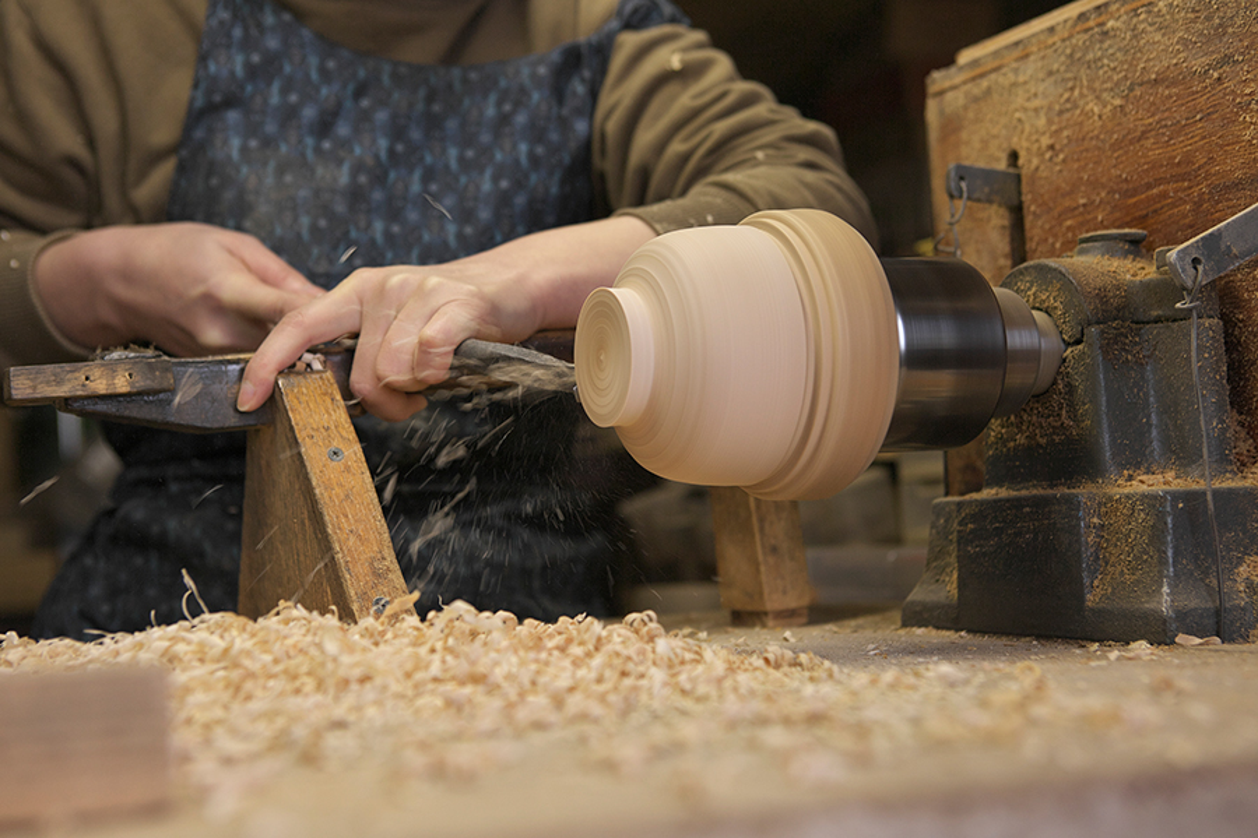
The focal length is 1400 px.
Which one is farther, camera-wise: the wooden block located at x=312, y=509 or point x=213, y=192? Point x=213, y=192.
Give the 3D distance separating the wooden block located at x=312, y=509 and point x=638, y=306. [cm] Roughly 20.5cm.
Depth reading at the wooden bowl blank located at x=745, y=356 (cm)? Roughly 67.2cm.
Based on this photo, what's the distance between the wooden bowl blank located at x=745, y=356 and point x=213, y=192 (cm)? Roughly 56.5cm.
what depth is point x=308, y=404 at
[cm] Roughly 77.2cm.
What's the distance to point x=638, y=306 from the camera position (cm)? Roughly 68.9cm.
What's the range from the camera to point x=940, y=409 (cm)? Roughly 71.7cm.
